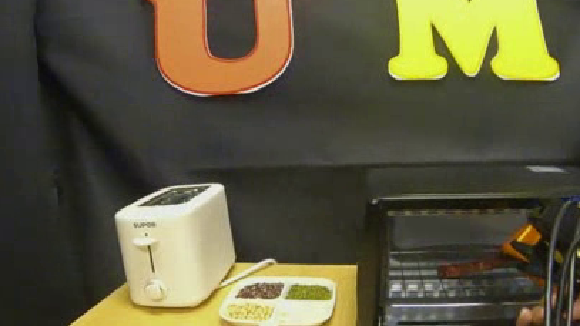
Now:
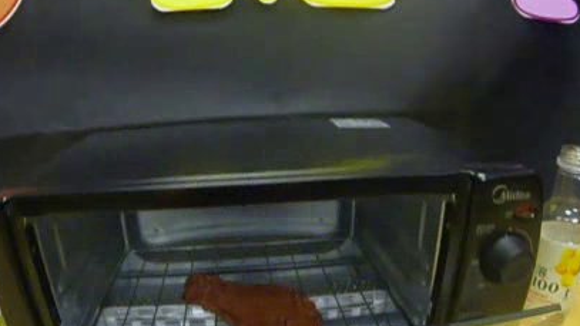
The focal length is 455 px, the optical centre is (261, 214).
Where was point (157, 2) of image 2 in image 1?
[393, 72]
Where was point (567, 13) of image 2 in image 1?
out of view
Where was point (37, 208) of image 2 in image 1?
[396, 206]
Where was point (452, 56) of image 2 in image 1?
out of view
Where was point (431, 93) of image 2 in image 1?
out of view
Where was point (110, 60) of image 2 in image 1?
[363, 114]
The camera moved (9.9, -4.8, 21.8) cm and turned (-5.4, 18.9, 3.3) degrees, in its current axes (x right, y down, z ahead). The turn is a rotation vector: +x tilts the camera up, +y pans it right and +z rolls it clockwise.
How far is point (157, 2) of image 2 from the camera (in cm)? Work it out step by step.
Same point in image 1: (393, 72)
Lens distortion: too large to triangulate
Depth ≈ 49.7 cm
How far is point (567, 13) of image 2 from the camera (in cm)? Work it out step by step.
Same point in image 1: out of view, so can't triangulate
Depth ≈ 55.0 cm
